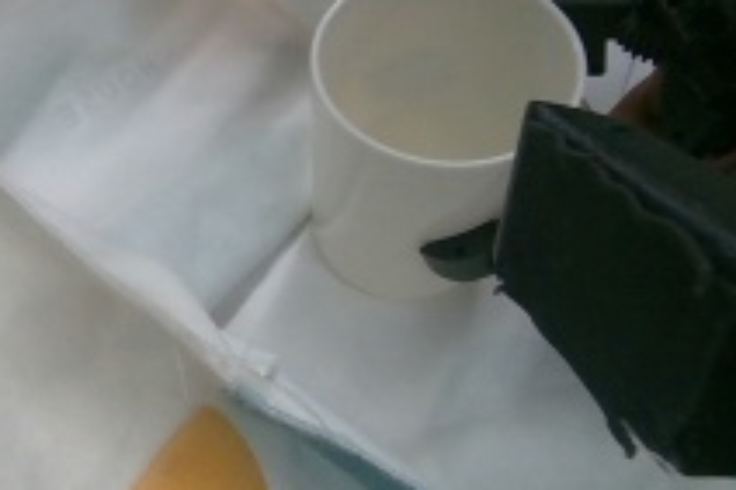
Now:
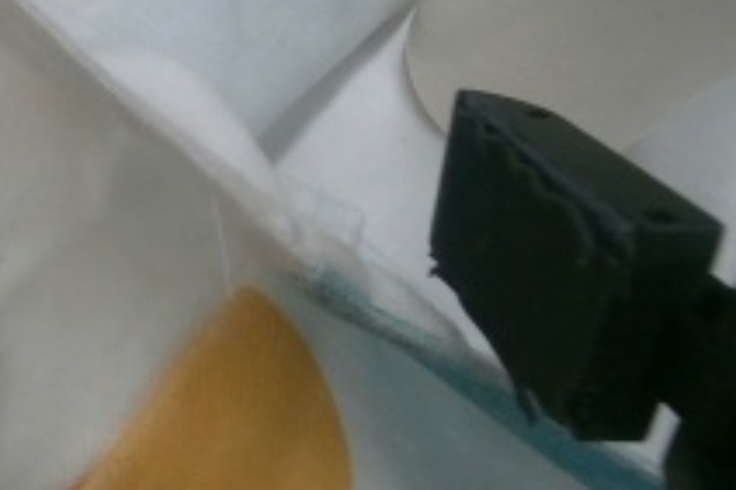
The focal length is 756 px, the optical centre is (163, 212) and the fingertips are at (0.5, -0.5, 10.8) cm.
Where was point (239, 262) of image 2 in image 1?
[199, 389]
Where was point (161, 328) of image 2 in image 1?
[150, 431]
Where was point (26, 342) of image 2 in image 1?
[63, 440]
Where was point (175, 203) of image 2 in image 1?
[155, 351]
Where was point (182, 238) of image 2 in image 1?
[161, 374]
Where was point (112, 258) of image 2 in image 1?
[116, 390]
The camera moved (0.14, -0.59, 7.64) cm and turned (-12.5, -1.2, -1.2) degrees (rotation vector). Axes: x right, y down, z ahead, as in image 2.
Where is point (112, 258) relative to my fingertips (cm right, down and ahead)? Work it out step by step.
Match in image 1: (116, 390)
Lens distortion: small
Corrected for the turn = (116, 390) rotated by (12.5, 1.2, 1.2) degrees = (131, 221)
Shift in y = 221 - 258 = -37 px
Pixels from centre = 221 - 212 = 9 px
Depth = (focal length · move down - pixels from centre · move ahead) / shift = (756 · (-0.59) - 9 · 7.64) / (-37) = (-446.04 - 68.76) / (-37) = -514.8 / (-37) = 13.9 cm
Right of the camera = (x - centre x) · depth / focal length = (112 - 163) · 13.9 / 756 = -0.9 cm
Down from the camera = (y - centre y) · depth / focal length = (258 - 212) · 13.9 / 756 = 0.8 cm
From the fingertips = (right, down, depth) - fingertips = (-0.9, 0.8, 13.9) - (0.5, -0.5, 10.8) = (-1.4, 1.3, 3.1) cm
Between the fingers? no
